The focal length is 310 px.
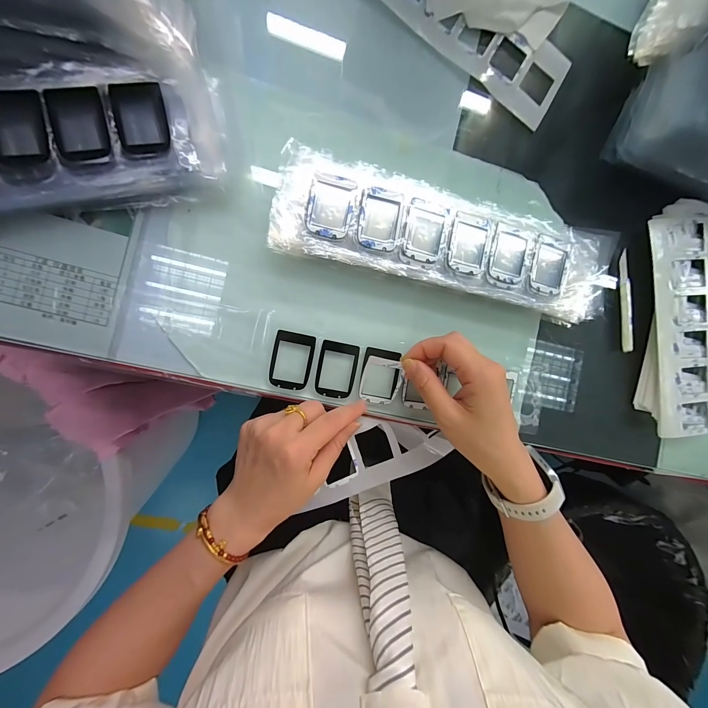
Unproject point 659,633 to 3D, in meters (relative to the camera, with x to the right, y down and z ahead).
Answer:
(0.648, 0.592, 0.658)

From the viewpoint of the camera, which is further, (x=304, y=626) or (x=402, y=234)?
(x=402, y=234)

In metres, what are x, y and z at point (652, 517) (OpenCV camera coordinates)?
(0.568, 0.312, 0.591)

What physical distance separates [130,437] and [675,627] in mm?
1110

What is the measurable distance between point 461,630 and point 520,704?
0.139 ft

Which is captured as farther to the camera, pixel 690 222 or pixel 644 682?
pixel 690 222

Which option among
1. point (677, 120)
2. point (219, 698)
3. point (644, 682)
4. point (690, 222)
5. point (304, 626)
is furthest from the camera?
point (690, 222)

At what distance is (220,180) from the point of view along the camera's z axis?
26.3 centimetres

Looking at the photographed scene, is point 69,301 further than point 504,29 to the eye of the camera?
No

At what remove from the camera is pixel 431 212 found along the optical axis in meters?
0.270

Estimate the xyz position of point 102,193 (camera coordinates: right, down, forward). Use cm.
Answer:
(-19.5, -12.4, 24.0)

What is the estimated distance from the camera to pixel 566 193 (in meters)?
0.391

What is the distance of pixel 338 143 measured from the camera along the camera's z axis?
309 millimetres

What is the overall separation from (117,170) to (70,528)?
2.919 ft

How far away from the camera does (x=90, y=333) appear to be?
0.848 feet

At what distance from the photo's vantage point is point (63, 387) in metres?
0.416

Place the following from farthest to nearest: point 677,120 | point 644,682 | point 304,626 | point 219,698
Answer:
1. point 677,120
2. point 644,682
3. point 304,626
4. point 219,698

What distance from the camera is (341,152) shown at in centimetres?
30.7

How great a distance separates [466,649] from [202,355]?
0.955ft

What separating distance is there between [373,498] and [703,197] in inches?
19.66

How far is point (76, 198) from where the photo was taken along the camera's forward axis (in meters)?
0.239

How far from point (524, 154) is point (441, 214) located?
0.974 ft

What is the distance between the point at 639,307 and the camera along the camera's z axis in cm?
33.5
